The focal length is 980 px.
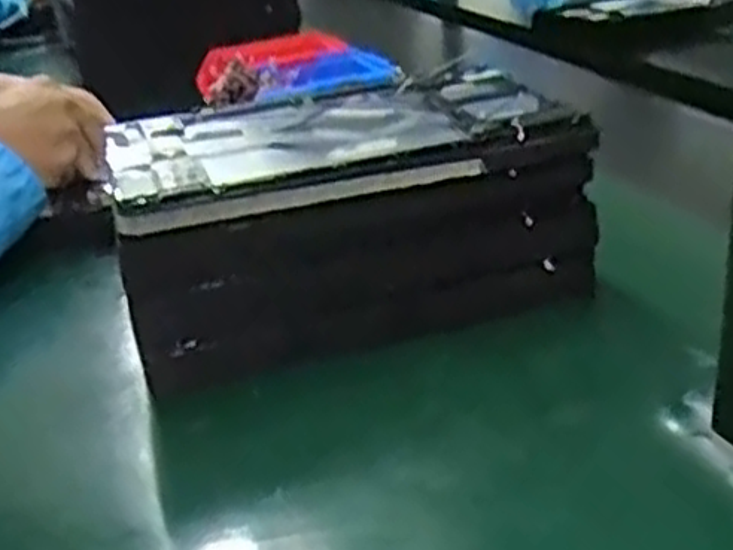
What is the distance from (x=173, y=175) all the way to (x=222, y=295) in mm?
67

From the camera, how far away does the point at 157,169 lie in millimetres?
497

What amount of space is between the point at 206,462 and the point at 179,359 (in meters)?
0.050

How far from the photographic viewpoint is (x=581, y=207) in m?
0.528

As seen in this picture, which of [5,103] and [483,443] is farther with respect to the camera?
[5,103]

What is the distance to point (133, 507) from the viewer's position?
0.401 metres

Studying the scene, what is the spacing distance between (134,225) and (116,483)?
0.117 metres

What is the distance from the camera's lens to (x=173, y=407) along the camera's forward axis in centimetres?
46.8

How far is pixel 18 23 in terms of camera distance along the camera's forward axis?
5.379 ft

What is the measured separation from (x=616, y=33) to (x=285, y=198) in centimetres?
99.7

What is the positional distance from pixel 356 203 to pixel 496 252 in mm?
85

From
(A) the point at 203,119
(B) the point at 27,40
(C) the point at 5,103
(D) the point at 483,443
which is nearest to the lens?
(D) the point at 483,443

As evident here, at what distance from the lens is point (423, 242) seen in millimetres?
498

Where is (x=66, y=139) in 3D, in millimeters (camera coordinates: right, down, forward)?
(-214, -96, 706)

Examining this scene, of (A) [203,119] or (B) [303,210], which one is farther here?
(A) [203,119]

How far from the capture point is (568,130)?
50.6 cm

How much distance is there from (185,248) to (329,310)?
0.076 meters

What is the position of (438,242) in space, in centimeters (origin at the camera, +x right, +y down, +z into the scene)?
(3.7, -1.7, 50.1)

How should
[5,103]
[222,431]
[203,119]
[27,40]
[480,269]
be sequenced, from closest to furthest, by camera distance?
1. [222,431]
2. [480,269]
3. [203,119]
4. [5,103]
5. [27,40]

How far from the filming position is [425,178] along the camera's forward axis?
19.25 inches

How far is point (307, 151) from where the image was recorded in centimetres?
55.0

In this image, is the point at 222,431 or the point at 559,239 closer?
the point at 222,431

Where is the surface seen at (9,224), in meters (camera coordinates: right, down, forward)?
(-0.235, -0.033, 0.652)
